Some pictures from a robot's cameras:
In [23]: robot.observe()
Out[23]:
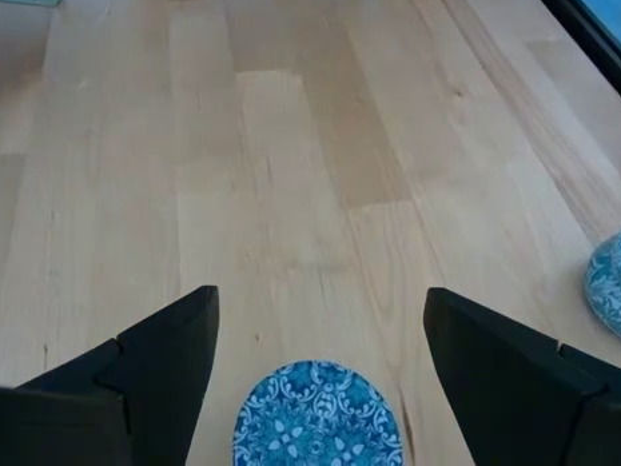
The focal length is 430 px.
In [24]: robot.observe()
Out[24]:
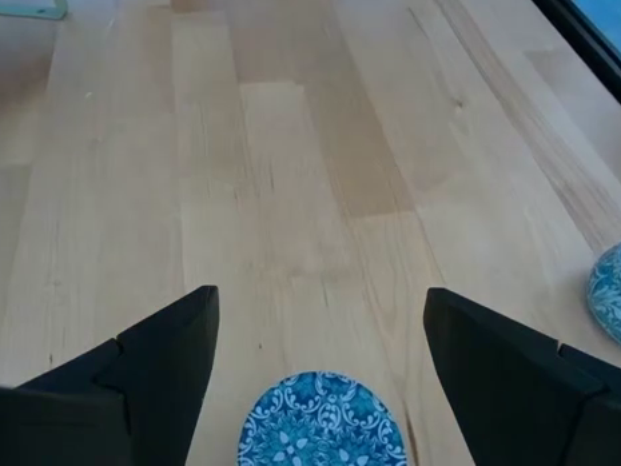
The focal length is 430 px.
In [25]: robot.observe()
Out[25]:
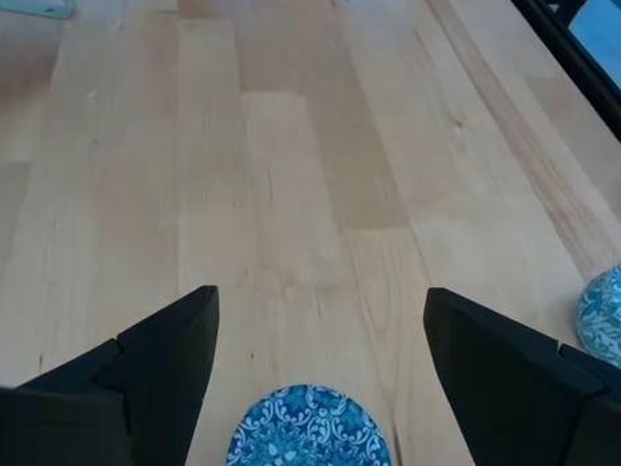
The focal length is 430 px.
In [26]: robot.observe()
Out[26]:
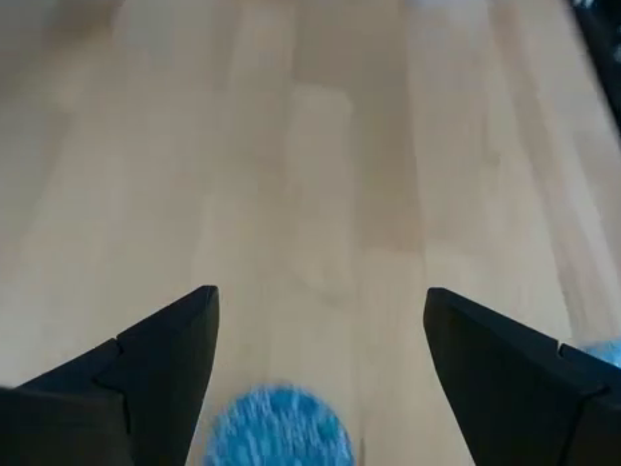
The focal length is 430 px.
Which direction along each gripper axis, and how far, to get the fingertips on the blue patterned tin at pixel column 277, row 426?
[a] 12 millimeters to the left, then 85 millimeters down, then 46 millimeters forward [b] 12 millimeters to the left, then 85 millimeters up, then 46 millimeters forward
[a] 12 millimeters to the left, then 85 millimeters down, then 46 millimeters forward

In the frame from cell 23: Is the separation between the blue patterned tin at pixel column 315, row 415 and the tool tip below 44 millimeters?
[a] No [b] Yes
[a] No

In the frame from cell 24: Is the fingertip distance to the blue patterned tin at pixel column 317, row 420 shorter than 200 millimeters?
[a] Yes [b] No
[a] Yes

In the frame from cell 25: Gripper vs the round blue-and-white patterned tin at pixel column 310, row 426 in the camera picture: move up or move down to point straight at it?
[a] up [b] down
[b] down

